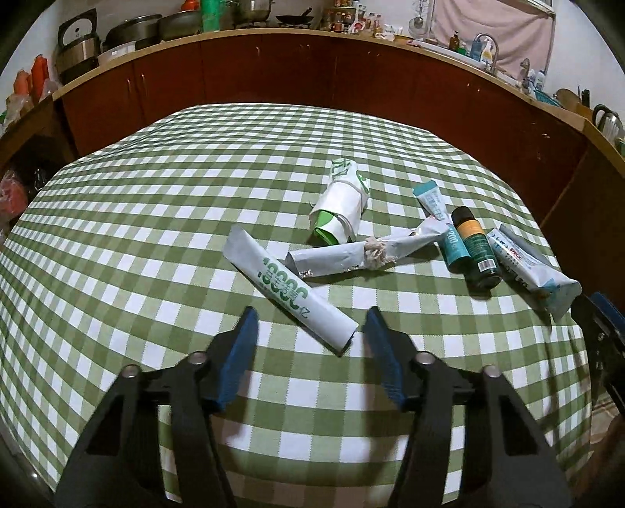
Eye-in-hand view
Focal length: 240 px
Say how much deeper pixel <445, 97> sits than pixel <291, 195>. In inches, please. 36.5 in
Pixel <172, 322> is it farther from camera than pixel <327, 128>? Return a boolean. False
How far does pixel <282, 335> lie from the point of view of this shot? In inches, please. 4.7 in
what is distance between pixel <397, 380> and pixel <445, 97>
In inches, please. 65.9 in
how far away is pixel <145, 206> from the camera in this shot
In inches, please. 7.0 in
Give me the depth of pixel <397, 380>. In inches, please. 2.8 in
